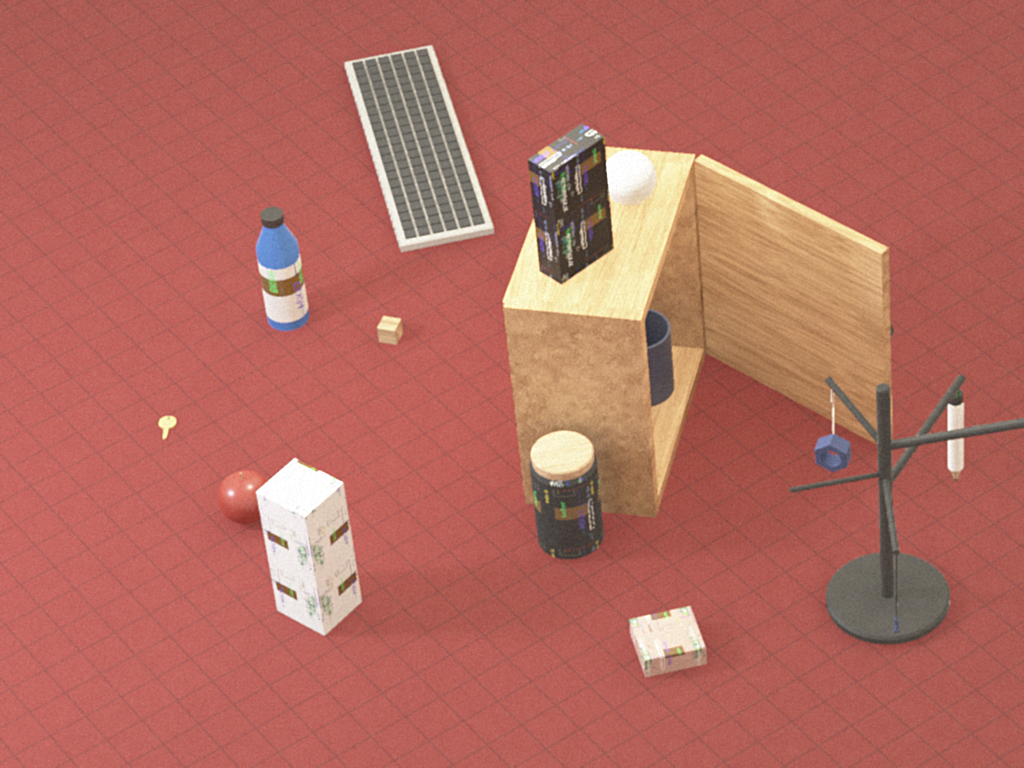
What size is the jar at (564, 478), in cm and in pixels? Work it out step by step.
True size ≈ 16.2 cm
Edges: (560, 431), (572, 558)
Apparent size = √((572 - 560)² + (558 - 431)²) = 128 px
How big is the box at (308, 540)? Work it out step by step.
True size ≈ 22.3 cm
Edges: (294, 459), (325, 633)
Apparent size = √((325 - 294)² + (633 - 459)²) = 177 px
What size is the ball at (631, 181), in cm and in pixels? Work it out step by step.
True size ≈ 6.6 cm
Edges: (629, 151), (634, 204)
Apparent size = √((634 - 629)² + (204 - 151)²) = 53 px
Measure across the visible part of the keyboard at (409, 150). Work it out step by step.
True size ≈ 12.8 cm
Edges: (374, 161), (461, 135)
Apparent size = √((461 - 374)² + (161 - 135)²) = 91 px
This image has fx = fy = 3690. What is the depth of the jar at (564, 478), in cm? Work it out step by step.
Depth = focal length · true size / apparent size = 3690 · 16.2 / 128 = 467.0 cm
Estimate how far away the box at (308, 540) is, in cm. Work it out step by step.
Depth = focal length · true size / apparent size = 3690 · 22.3 / 177 = 464.9 cm
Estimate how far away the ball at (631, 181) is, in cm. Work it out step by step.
Depth = focal length · true size / apparent size = 3690 · 6.6 / 53 = 459.5 cm
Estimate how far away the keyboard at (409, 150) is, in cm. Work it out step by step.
Depth = focal length · true size / apparent size = 3690 · 12.8 / 91 = 519.0 cm
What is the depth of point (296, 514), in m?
4.357
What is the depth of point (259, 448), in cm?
474.4
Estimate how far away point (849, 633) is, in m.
4.403
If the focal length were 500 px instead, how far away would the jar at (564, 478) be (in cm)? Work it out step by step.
Depth = focal length · true size / apparent size = 500 · 16.2 / 128 = 63.3 cm
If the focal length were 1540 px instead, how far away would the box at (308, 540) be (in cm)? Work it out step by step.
Depth = focal length · true size / apparent size = 1540 · 22.3 / 177 = 194.0 cm
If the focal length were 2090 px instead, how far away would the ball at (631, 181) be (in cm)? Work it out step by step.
Depth = focal length · true size / apparent size = 2090 · 6.6 / 53 = 260.3 cm
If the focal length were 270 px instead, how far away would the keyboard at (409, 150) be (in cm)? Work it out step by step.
Depth = focal length · true size / apparent size = 270 · 12.8 / 91 = 38.0 cm
